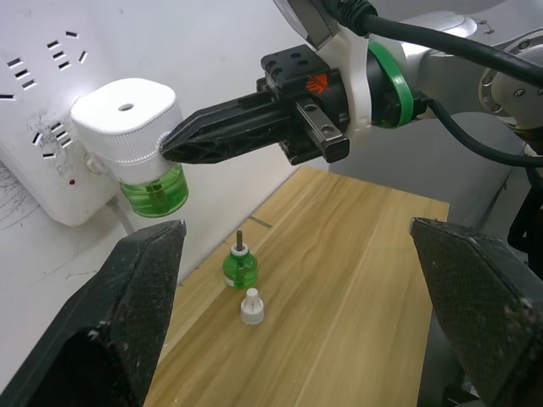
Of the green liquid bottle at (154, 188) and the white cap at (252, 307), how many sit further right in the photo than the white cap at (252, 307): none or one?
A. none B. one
A. none
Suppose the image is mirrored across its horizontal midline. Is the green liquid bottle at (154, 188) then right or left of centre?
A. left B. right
A. left
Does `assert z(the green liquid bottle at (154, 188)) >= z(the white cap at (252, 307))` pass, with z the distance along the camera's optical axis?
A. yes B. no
B. no
